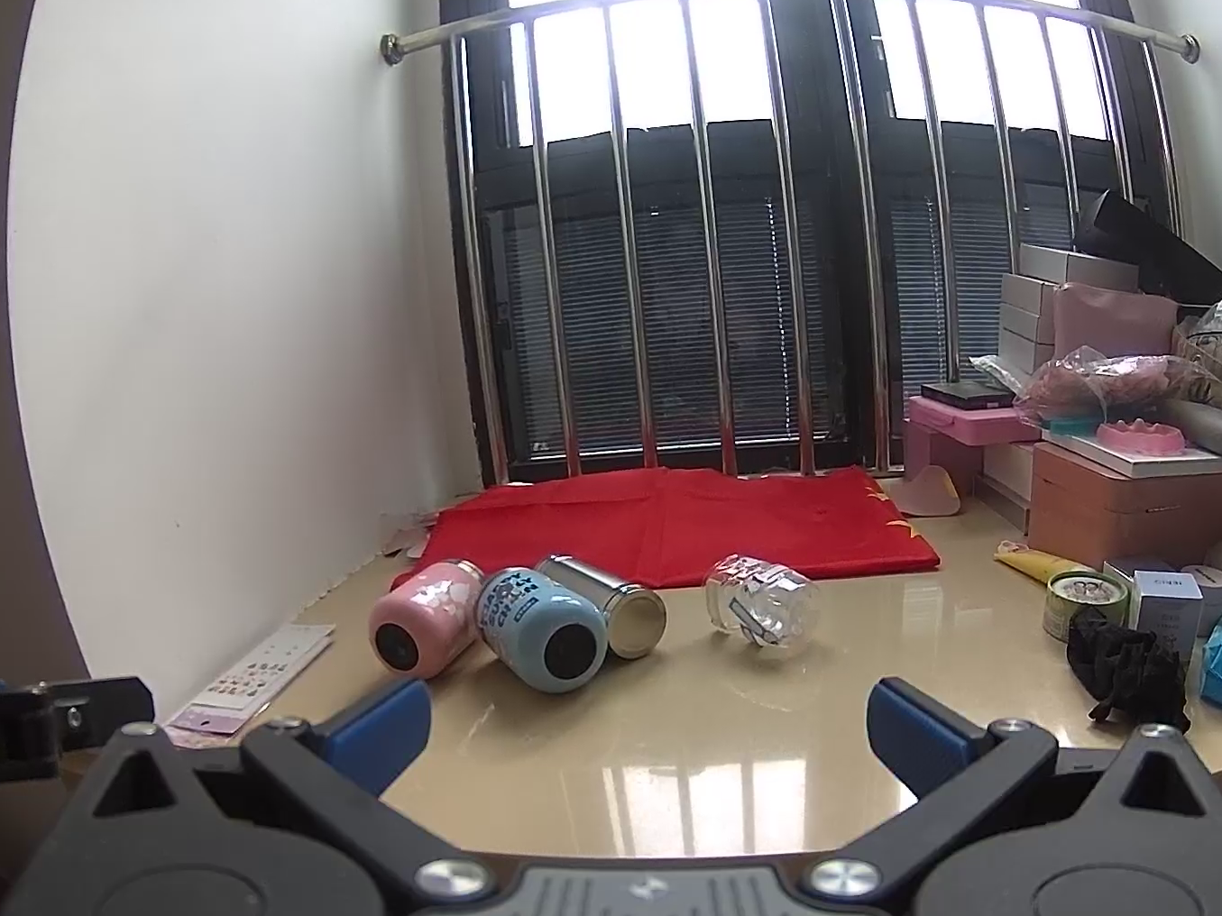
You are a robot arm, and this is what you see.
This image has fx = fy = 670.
Of the two upright gridlines in a rule-of-thirds overlay, which one, left or right, is more distant from the pink cup?
A) left B) right
Answer: B)
Compared with the right side of the image, does the left side show more or less of the pink cup?
A) less B) more
Answer: B)
